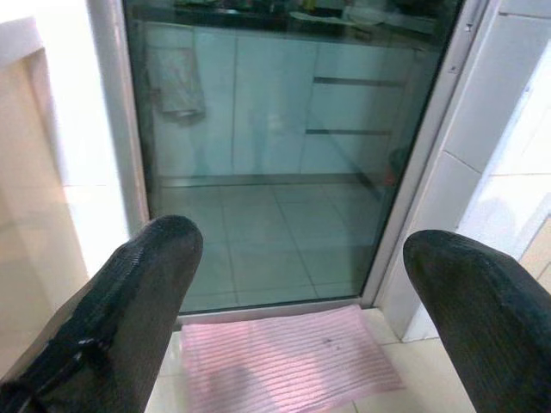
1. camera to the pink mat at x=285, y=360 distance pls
88.1 cm
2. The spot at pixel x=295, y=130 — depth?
83.8 cm
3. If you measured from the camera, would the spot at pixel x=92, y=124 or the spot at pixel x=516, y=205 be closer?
the spot at pixel x=92, y=124
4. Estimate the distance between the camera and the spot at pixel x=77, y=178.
48.8 cm
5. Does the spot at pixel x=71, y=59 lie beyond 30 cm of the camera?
yes
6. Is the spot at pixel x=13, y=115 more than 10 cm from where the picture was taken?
yes
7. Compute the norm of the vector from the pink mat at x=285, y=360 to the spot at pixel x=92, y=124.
69.8 cm
